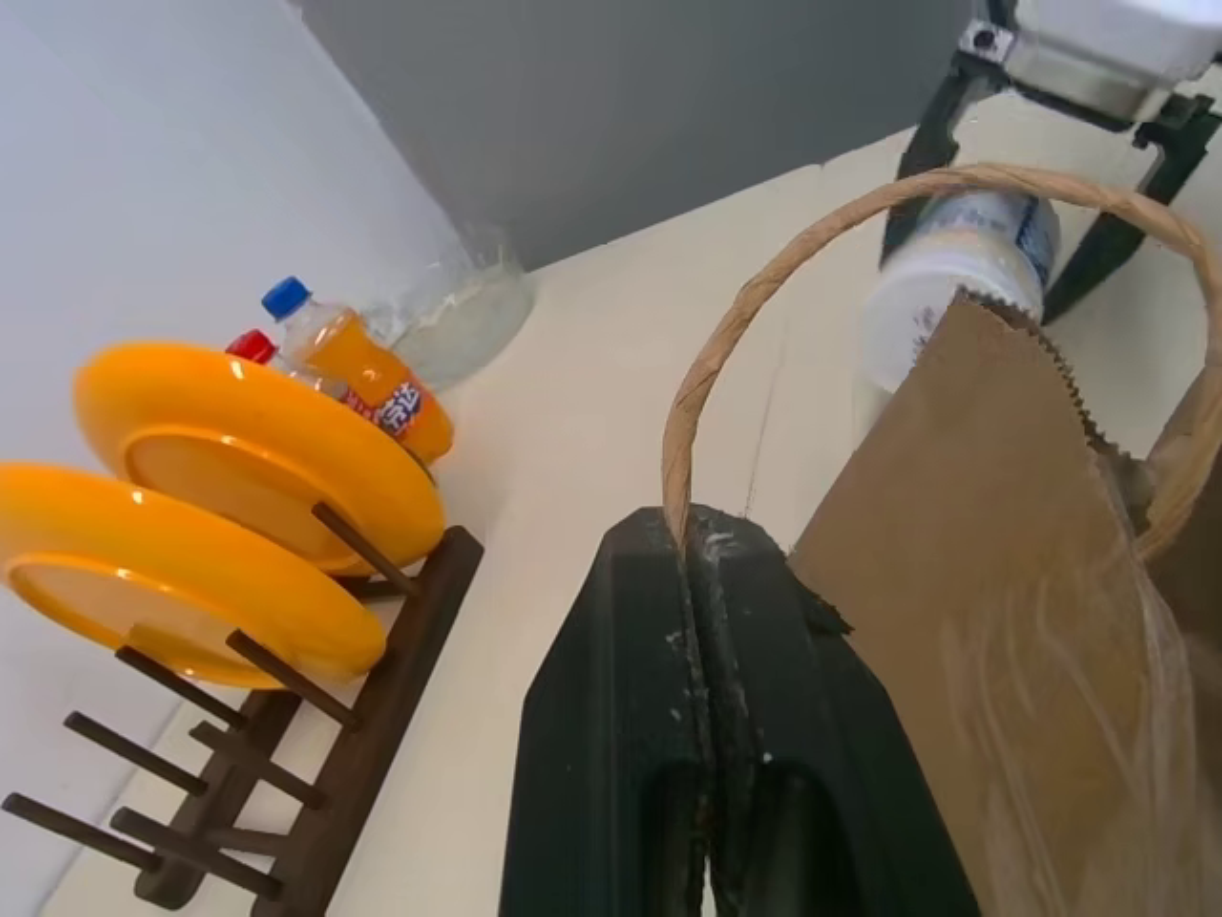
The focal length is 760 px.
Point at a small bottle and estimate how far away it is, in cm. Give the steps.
Location: (329, 342)
Edges: (267, 292), (452, 435)
Apparent span = √((452 - 267)² + (435 - 292)²) = 234 px
Actual span ≈ 16.2 cm
Depth = focal length × actual span / apparent span = 760 × 16.2 / 234 = 52.6 cm
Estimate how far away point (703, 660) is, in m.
0.068
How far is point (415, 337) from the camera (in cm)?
62.2
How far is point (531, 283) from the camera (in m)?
0.744
